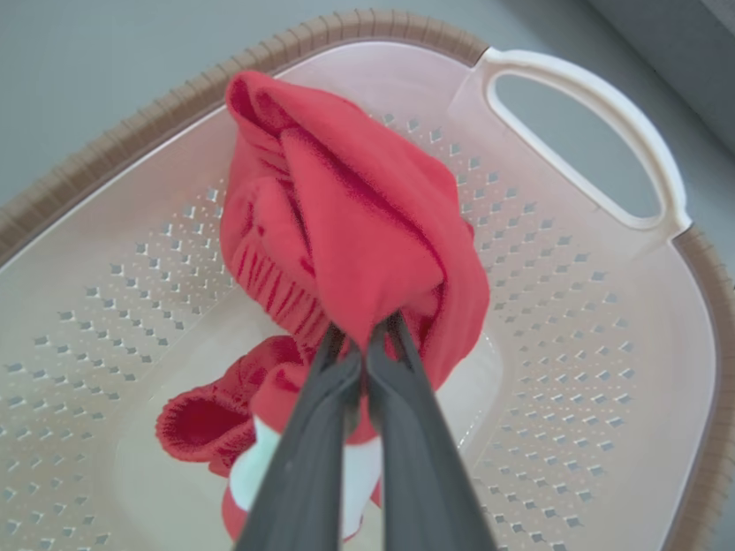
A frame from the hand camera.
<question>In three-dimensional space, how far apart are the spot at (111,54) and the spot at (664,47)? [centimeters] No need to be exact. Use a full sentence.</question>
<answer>The distance from the spot at (111,54) to the spot at (664,47) is 40 cm.</answer>
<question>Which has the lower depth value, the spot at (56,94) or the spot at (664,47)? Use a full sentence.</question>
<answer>Measured from the camera, the closer of the spot at (56,94) and the spot at (664,47) is the spot at (56,94).</answer>
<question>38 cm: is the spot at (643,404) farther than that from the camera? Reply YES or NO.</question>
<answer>NO</answer>
